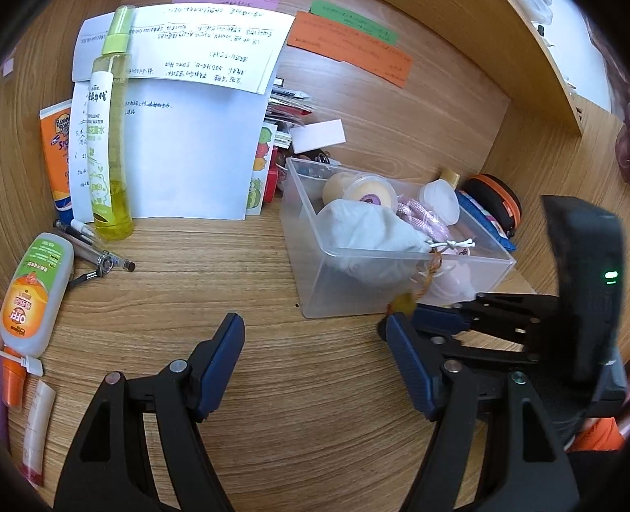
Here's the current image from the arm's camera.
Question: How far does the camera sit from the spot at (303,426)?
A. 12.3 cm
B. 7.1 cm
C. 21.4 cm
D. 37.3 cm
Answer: A

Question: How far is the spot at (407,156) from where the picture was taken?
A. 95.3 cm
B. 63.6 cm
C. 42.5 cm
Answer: C

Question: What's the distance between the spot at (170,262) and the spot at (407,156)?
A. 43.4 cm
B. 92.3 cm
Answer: A

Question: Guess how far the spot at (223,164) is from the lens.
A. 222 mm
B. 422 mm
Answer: A

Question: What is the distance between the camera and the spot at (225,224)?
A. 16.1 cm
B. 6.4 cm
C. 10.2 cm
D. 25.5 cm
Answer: D

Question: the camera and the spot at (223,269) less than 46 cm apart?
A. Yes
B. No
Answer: A

